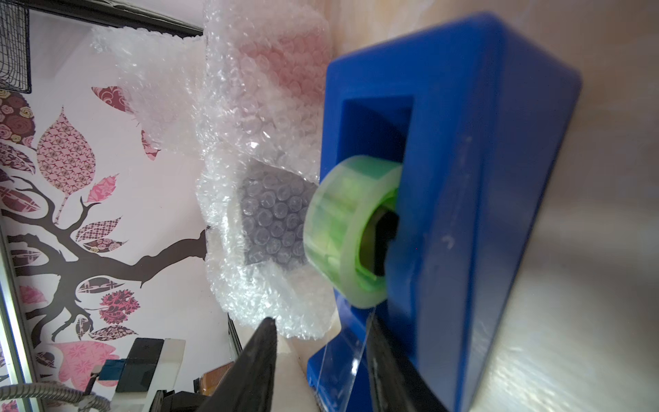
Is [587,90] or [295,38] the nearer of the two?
[587,90]

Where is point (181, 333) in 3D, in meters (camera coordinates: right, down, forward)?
(-0.427, 0.376, 0.695)

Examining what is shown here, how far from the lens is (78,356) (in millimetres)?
573

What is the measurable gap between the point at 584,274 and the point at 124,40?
0.336 metres

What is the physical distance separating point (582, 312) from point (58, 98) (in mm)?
803

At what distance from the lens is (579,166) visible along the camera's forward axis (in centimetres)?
8.0

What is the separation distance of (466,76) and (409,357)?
0.256 feet

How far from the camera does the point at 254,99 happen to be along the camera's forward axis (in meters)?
0.135

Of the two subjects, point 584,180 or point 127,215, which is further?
point 127,215

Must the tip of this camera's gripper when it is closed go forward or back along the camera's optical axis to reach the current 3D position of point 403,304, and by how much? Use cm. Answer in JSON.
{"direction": "back", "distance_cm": 2.6}

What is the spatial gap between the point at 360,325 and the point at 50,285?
78.0 cm

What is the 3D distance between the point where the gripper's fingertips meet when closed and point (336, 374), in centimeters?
2.7

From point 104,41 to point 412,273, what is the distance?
29.6 cm

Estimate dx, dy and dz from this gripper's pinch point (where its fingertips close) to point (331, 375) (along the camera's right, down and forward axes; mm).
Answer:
(3, 26, 12)

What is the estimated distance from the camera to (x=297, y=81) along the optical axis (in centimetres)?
15.5

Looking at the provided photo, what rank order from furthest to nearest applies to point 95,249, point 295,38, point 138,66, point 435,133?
point 95,249 → point 138,66 → point 295,38 → point 435,133

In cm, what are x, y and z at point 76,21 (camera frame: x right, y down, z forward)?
(-51.3, -34.8, 47.8)

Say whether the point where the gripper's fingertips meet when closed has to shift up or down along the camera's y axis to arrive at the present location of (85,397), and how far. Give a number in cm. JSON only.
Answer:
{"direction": "down", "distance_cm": 10.5}

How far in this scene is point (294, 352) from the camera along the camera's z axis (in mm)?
301

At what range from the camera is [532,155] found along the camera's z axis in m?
0.068

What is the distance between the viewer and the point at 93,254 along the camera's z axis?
1.829 ft

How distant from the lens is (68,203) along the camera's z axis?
1.703 ft

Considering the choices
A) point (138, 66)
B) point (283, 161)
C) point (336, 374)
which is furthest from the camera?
point (138, 66)

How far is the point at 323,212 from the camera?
2.98 inches

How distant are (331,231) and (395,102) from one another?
41 millimetres

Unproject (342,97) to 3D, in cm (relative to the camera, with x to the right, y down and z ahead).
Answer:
(0.7, -3.5, 8.4)
